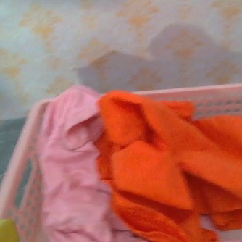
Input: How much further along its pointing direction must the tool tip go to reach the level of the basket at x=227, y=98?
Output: 31.7 centimetres
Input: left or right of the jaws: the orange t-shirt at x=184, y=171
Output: right
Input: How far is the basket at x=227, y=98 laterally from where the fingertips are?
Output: right by 10.1 centimetres
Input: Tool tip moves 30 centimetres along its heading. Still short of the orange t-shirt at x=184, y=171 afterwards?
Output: no
